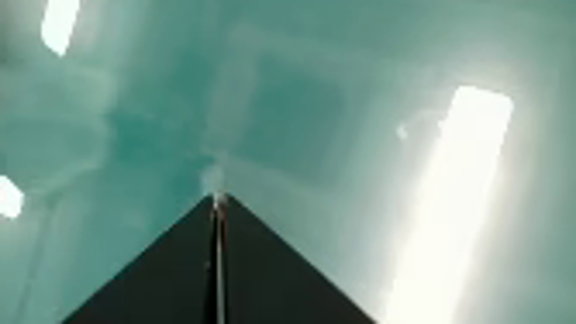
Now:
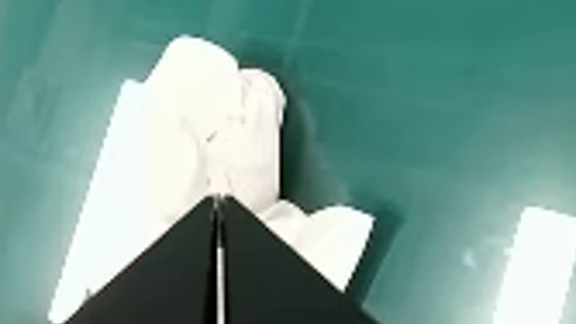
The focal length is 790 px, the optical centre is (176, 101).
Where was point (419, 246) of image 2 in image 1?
[350, 121]
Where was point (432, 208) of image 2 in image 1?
[364, 83]
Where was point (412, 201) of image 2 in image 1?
[344, 76]
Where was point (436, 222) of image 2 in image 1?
[367, 96]
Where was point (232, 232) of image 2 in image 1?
on the gripper
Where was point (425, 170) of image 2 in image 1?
[358, 44]
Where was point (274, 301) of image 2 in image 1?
on the gripper
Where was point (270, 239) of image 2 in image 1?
on the gripper
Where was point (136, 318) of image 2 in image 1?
on the gripper
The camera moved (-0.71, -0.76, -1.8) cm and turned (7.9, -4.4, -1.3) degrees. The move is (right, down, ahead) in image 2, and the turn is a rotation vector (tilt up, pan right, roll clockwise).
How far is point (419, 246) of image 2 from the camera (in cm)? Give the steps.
Same point in image 1: (350, 121)
Lens distortion: small
Corrected for the turn = (350, 121) rotated by (-7.9, 4.4, 1.3) degrees = (416, 237)
Parallax in y = 237 - 246 = -9 px, too small to triangulate
Depth by eye ~ 42.1 cm
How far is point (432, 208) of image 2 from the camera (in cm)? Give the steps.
Same point in image 1: (364, 83)
Lens distortion: small
Corrected for the turn = (364, 83) rotated by (-7.9, 4.4, 1.3) degrees = (430, 198)
Parallax in y = 198 - 208 = -10 px
Pixels from centre = 198 - 101 = 97 px
Depth = (focal length * move down - pixels from centre * move ahead) / parallax = (790 * (-0.76) - 97 * (-1.8)) / (-10) = (-600.4 - (-174.6)) / (-10) = -425.8 / (-10) = 42.6 cm
